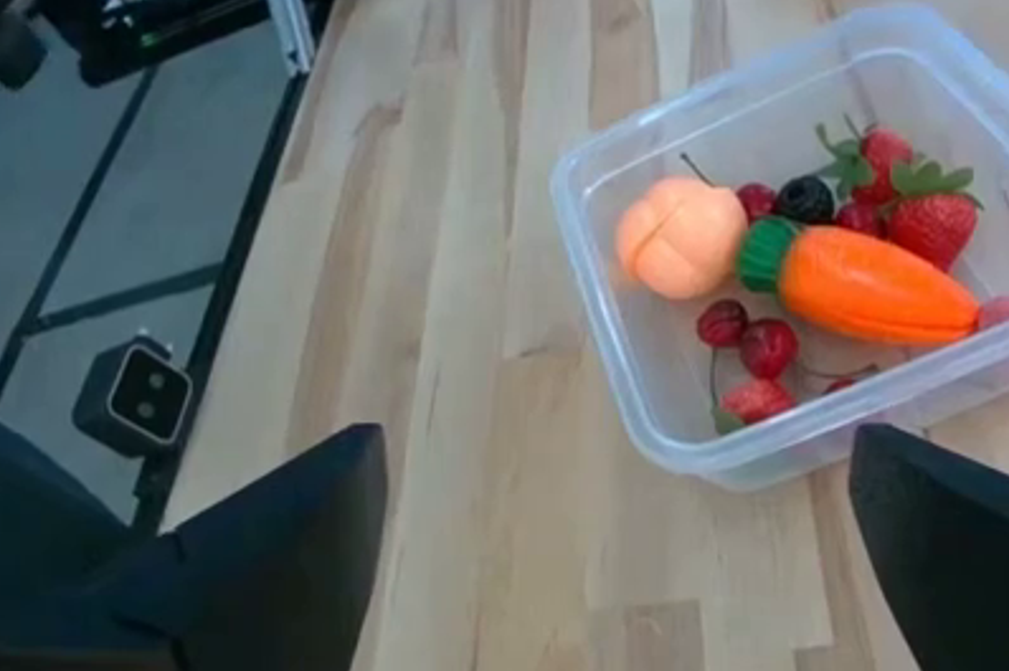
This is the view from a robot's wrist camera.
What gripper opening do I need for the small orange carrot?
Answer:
about 0.038 metres
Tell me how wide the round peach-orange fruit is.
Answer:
about 0.051 metres
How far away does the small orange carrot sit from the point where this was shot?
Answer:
about 0.298 metres
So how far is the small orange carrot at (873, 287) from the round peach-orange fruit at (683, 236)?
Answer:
about 0.077 metres
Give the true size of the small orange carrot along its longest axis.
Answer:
about 0.089 metres
